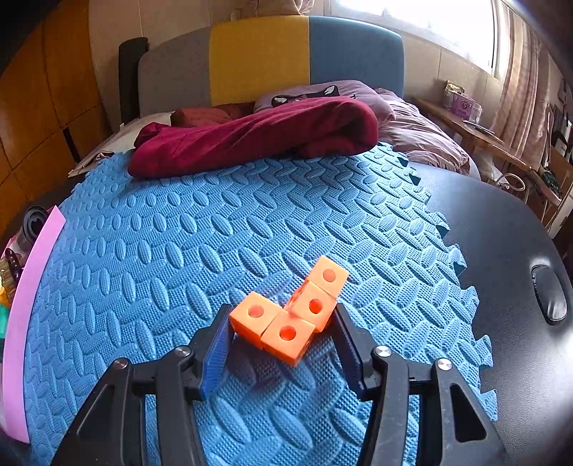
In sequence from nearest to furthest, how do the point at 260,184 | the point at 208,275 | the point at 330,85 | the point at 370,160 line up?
the point at 208,275 → the point at 260,184 → the point at 370,160 → the point at 330,85

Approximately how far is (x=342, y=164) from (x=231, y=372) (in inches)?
9.35

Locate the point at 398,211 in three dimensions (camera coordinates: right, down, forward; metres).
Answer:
(0.112, -0.037, 0.188)

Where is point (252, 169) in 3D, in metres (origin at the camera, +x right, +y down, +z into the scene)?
(-0.032, -0.090, 0.232)

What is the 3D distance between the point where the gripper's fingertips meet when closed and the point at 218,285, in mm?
46

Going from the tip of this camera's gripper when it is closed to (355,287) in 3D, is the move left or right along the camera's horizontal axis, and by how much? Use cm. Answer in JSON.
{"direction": "right", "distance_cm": 4.7}

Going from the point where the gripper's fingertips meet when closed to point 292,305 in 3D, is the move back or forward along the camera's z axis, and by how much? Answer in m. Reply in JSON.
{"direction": "back", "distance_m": 0.023}

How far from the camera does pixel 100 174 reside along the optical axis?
0.911 feet

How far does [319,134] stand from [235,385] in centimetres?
23.5

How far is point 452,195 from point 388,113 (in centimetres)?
25.0

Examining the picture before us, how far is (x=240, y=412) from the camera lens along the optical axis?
0.296 feet

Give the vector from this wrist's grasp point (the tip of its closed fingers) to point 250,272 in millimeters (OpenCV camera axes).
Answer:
(-22, -21, 18)

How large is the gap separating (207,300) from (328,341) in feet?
0.26

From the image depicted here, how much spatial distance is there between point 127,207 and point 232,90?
71.4 centimetres

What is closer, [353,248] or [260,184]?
[353,248]

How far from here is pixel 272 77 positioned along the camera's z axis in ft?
2.02

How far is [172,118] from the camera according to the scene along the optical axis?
0.44 meters

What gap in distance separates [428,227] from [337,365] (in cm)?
15.5

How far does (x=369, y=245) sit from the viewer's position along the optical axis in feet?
0.53

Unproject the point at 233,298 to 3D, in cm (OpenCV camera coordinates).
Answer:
(-3.0, 3.0, 13.3)

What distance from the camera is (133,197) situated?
212 millimetres

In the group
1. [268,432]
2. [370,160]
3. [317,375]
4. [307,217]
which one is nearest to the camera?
[268,432]

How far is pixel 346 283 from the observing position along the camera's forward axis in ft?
0.46

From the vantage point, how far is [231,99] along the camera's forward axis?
2.227ft

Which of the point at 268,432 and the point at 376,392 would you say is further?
the point at 268,432

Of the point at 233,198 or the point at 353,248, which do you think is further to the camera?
the point at 233,198

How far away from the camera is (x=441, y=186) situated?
0.24 m
